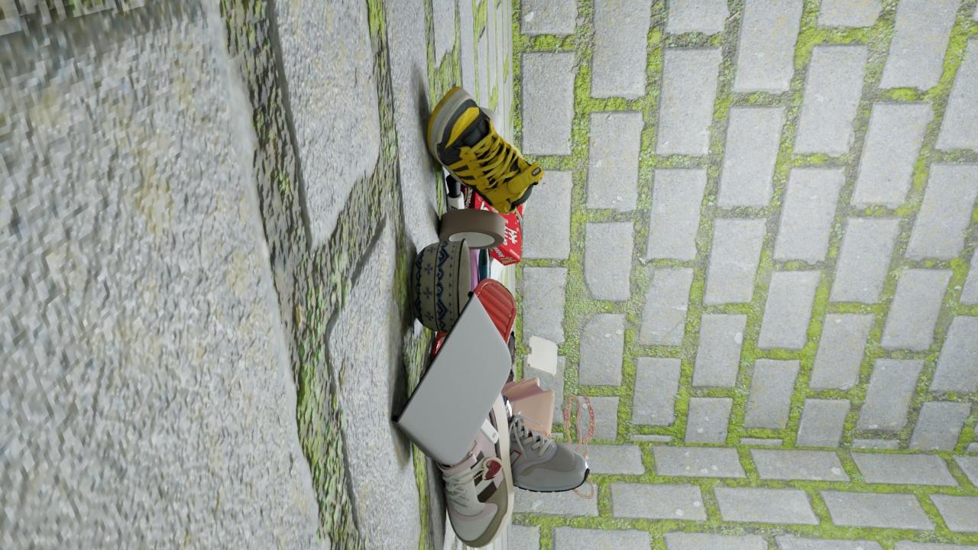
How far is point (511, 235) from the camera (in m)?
1.25
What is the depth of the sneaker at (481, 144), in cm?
93.4
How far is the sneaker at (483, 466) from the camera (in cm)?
103.0
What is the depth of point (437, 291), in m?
0.80
